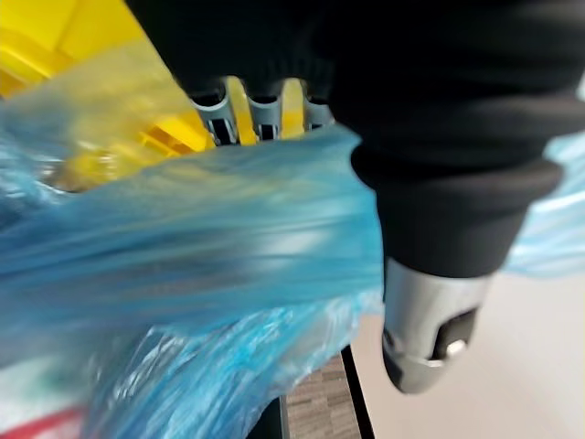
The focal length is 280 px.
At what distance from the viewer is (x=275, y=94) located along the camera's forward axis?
95mm

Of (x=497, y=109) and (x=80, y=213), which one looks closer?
(x=497, y=109)

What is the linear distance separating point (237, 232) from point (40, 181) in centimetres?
12.7

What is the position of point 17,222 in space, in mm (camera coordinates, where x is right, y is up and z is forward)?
(-149, 2, 144)

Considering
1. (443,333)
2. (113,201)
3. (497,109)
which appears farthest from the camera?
(113,201)

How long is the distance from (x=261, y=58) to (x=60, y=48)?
0.173m

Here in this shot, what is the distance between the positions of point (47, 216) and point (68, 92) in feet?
0.214

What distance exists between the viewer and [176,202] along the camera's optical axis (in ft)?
0.433

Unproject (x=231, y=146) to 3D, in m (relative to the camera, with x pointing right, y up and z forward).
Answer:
(-0.029, 0.034, 0.116)

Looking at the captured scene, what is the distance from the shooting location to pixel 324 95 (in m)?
0.074

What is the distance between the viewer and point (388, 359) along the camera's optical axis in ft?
0.290

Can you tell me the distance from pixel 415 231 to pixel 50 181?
20.1cm

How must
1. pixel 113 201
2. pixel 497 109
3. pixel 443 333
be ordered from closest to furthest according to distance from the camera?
pixel 497 109
pixel 443 333
pixel 113 201

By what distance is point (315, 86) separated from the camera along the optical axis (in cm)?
6.7

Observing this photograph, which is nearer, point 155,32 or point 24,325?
point 155,32

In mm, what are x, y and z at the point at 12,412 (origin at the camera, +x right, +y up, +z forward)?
(-152, -98, 141)

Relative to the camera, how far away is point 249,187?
11.9 cm

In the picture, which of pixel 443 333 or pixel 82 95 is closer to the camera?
pixel 443 333

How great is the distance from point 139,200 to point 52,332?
0.285ft

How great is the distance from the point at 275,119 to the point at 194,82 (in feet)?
0.139

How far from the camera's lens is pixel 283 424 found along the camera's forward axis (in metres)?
0.218

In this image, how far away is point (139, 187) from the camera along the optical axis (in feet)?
0.445

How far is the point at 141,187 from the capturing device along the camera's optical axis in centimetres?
13.5
